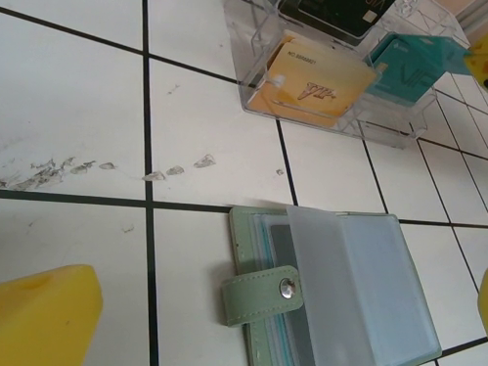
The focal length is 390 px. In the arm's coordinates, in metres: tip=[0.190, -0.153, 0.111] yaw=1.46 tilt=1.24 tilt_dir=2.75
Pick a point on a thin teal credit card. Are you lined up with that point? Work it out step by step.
Thin teal credit card: pixel (414, 64)
Where the gripper would land if lowered straight down: (131, 350)
Error right in the picture ≈ 0.166 m
Error up in the picture ≈ 0.238 m
Picture right, in the arm's axes = (cos(yaw), sin(yaw)) = (cos(1.46), sin(1.46)) = (0.111, 0.994)
Picture up, in the arm's axes = (-sin(yaw), cos(yaw)) = (-0.994, 0.111)
Move = error right · picture right + error up · picture up = 0.166 · (0.111, 0.994) + 0.238 · (-0.994, 0.111) = (-0.218, 0.191) m
New position = tip + move = (0.190, -0.153) + (-0.218, 0.191) = (-0.028, 0.038) m
Length of the move = √((-0.218)² + 0.191²) = 0.290 m
Lined up (within 0.02 m)? 0.290 ≥ 0.02, so no
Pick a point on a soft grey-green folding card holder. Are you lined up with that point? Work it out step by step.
Soft grey-green folding card holder: pixel (335, 293)
Where the gripper would land if lowered straight down: (131, 350)
Error right in the picture ≈ 0.110 m
Error up in the picture ≈ 0.043 m
Picture right, in the arm's axes = (cos(yaw), sin(yaw)) = (cos(1.46), sin(1.46)) = (0.111, 0.994)
Picture up, in the arm's axes = (-sin(yaw), cos(yaw)) = (-0.994, 0.111)
Move = error right · picture right + error up · picture up = 0.110 · (0.111, 0.994) + 0.043 · (-0.994, 0.111) = (-0.031, 0.114) m
New position = tip + move = (0.190, -0.153) + (-0.031, 0.114) = (0.159, -0.039) m
Length of the move = √((-0.031)² + 0.114²) = 0.118 m
Lined up (within 0.02 m)? 0.118 ≥ 0.02, so no
